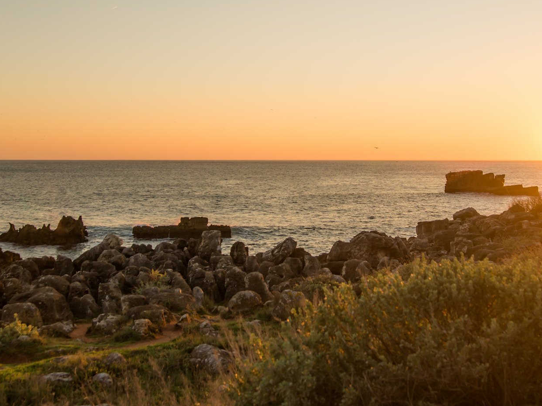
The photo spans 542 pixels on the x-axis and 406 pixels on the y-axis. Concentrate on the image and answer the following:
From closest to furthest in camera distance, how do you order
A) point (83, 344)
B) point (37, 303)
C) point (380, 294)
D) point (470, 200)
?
point (380, 294) < point (83, 344) < point (37, 303) < point (470, 200)

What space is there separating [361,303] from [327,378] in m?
1.00

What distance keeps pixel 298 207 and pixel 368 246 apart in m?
39.0

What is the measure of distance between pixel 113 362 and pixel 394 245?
58.5 ft

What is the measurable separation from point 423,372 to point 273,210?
55.8 meters

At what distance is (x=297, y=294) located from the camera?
15.0 m

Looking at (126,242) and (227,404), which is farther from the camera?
(126,242)

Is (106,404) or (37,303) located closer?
(106,404)

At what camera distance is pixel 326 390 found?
15.1 ft

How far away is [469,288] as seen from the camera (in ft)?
16.5

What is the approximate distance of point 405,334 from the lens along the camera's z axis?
4.99 meters

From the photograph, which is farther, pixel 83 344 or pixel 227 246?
pixel 227 246

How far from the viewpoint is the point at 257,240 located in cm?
4080

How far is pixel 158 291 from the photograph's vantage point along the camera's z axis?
1757cm

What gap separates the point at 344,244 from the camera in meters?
25.7

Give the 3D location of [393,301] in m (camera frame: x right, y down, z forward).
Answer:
(1.39, 1.12, 5.15)

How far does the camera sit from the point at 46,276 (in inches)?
765

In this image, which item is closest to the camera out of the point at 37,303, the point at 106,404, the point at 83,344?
the point at 106,404

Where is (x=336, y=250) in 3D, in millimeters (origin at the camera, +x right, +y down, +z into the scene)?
(3754, 2661, 25687)

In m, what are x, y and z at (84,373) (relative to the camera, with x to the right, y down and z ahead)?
(-3.66, 3.37, 9.62)

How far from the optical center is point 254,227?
48024 millimetres

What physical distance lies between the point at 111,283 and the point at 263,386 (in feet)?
51.0

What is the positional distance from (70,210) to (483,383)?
66831mm
